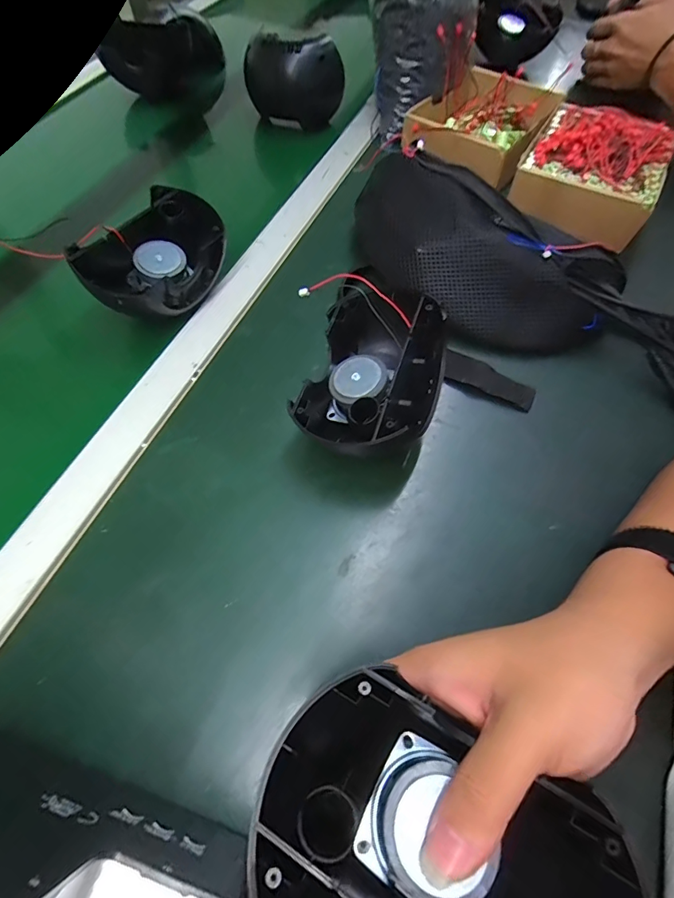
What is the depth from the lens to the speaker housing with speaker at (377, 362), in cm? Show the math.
Edges: (408, 294), (342, 454)
Real span parallel to the image plane ≈ 13.1 cm
Span in pixels = sqrt((408 - 342)^2 + (454 - 294)^2) = 173 px
Focal length ≈ 440 px
Distance = focal length * real span / span in pixels = 440 * 13.1 / 173 = 33.3 cm
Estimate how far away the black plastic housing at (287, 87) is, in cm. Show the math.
Edges: (244, 81), (345, 81)
Real span parallel to the image plane ≈ 12.6 cm
Span in pixels = 345 - 244 = 101 px
Distance = focal length * real span / span in pixels = 440 * 12.6 / 101 = 54.9 cm
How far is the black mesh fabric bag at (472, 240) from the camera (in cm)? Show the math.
Edges: (362, 190), (599, 327)
Real span parallel to the image plane ≈ 25.5 cm
Span in pixels = sqrt((599 - 362)^2 + (327 - 190)^2) = 274 px
Distance = focal length * real span / span in pixels = 440 * 25.5 / 274 = 40.9 cm
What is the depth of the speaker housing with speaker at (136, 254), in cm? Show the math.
Edges: (96, 300), (217, 212)
Real span parallel to the image plane ≈ 13.5 cm
Span in pixels = sqrt((217 - 96)^2 + (300 - 212)^2) = 150 px
Distance = focal length * real span / span in pixels = 440 * 13.5 / 150 = 39.6 cm
